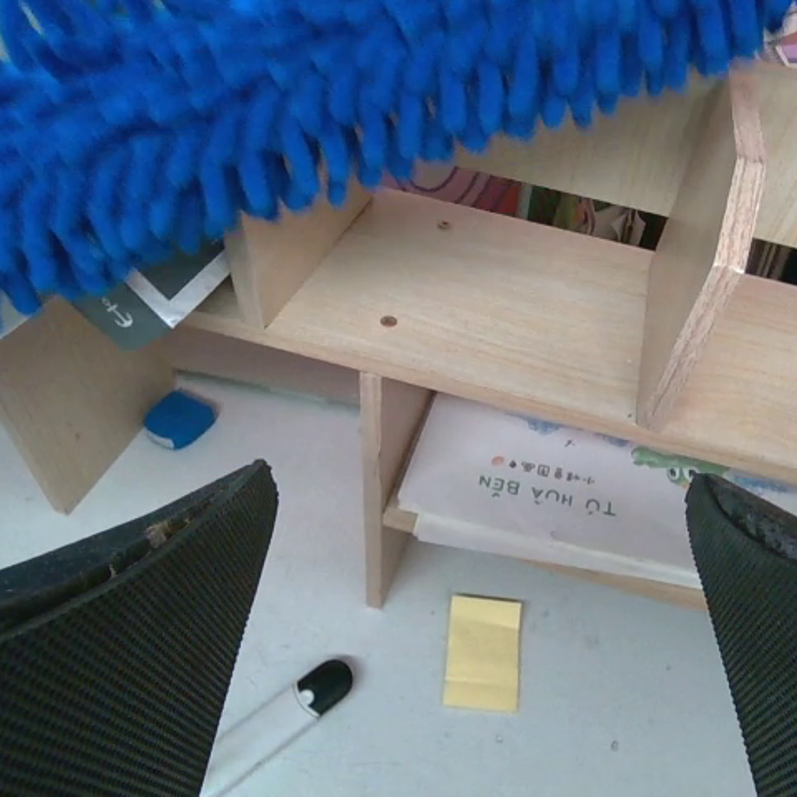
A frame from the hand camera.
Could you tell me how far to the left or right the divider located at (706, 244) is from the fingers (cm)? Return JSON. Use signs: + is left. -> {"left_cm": -8.3}
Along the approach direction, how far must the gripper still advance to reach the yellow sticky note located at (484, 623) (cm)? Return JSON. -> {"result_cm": 10.1}
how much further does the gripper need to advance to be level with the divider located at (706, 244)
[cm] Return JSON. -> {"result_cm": 12.4}
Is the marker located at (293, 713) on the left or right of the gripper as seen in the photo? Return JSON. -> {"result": "left"}
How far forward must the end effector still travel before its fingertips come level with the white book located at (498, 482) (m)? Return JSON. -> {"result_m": 0.139}
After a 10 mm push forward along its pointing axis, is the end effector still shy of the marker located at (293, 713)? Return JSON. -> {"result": true}
